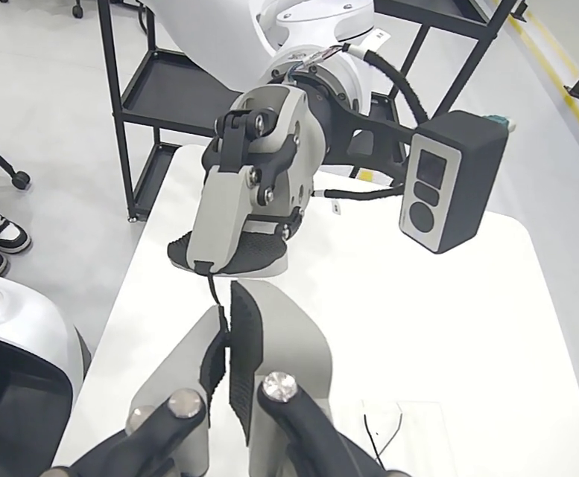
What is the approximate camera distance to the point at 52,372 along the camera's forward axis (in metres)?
0.521

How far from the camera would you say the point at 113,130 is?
1288mm

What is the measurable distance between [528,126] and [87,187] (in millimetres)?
2258

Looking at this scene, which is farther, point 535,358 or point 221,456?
point 535,358

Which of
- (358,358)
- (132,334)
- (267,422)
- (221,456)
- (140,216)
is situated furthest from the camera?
(140,216)

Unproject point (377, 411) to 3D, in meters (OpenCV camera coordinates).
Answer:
(0.095, 0.189, 0.385)

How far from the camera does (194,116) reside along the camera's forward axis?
90.2 centimetres

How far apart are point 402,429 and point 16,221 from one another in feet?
3.636

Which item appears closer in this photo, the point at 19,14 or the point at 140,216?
the point at 140,216

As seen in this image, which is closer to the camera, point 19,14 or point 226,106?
point 226,106

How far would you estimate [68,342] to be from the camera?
1.802 feet

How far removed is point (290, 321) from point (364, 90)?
22.1cm

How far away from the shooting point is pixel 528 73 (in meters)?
2.620

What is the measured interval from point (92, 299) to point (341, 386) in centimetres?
76.4

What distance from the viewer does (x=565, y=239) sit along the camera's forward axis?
5.301 ft

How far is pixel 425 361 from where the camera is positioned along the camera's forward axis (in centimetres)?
43.8

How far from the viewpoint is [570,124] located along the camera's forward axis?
228.8 centimetres

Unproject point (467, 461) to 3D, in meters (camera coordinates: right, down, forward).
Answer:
(0.191, 0.237, 0.377)

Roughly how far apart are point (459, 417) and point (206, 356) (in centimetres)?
41.7

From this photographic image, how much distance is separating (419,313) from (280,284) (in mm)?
185

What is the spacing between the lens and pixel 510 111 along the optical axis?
7.158 feet

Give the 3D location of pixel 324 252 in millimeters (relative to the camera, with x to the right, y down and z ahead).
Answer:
(46, 23, 502)

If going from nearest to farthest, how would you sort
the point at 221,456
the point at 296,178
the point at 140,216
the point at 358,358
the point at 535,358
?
the point at 296,178 < the point at 221,456 < the point at 358,358 < the point at 535,358 < the point at 140,216
